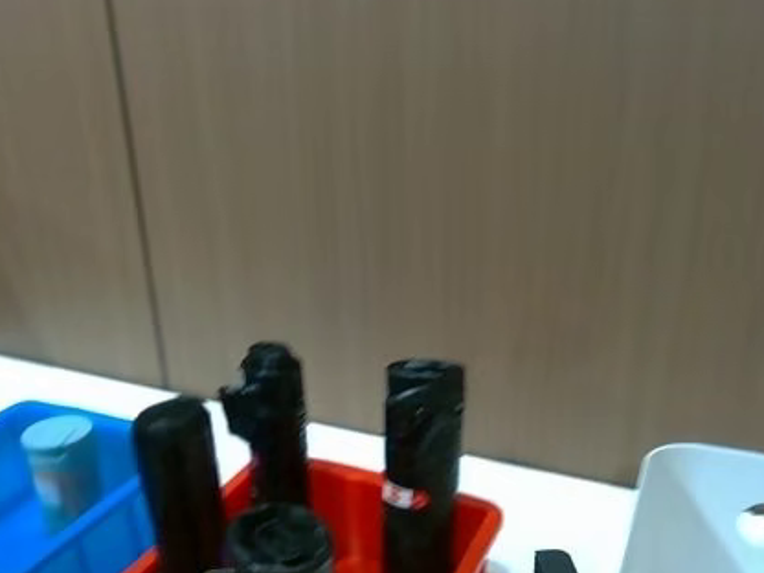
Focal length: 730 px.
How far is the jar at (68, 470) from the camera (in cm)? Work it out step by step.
Real span ≈ 4.5 cm
Endpoints: (33, 480), (98, 463)
Apparent span = √((98 − 33)² + (480 − 463)²) = 67 px
Distance from the camera = focal length × real span / apparent span = 730 × 4.5 / 67 = 49.0 cm
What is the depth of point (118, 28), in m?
0.62
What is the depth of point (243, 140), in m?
0.62
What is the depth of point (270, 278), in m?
0.66
